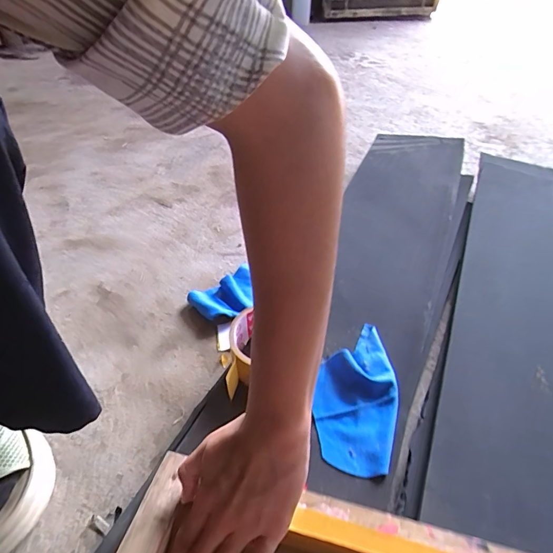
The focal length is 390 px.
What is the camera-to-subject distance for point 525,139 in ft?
3.30

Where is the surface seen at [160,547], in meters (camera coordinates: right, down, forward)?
(-0.084, 0.196, 0.282)

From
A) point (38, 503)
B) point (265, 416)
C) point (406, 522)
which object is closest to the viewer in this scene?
point (265, 416)

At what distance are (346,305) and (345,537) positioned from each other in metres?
0.26

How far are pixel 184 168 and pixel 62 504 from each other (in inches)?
25.89

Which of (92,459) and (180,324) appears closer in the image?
(92,459)

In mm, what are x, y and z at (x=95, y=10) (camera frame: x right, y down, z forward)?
(-68, -100, 146)

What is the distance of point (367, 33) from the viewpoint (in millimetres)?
2042

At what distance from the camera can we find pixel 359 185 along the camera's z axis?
73.6cm

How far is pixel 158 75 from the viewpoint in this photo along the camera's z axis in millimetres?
152

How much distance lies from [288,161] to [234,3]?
0.08 metres

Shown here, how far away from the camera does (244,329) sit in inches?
17.59

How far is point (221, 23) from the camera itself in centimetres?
14.5

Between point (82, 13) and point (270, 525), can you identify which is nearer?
point (82, 13)

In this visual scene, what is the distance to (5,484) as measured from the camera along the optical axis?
343 mm

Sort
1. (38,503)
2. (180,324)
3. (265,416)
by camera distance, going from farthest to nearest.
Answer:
(180,324)
(38,503)
(265,416)

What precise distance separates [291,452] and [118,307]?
0.38 metres

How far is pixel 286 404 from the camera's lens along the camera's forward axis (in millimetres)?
250

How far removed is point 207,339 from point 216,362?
0.124 feet

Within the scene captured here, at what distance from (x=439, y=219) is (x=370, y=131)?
18.85 inches

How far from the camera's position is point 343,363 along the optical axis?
1.380ft

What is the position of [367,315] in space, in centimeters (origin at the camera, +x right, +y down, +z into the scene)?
(11.3, 4.9, 48.4)

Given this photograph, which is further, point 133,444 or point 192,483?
point 133,444
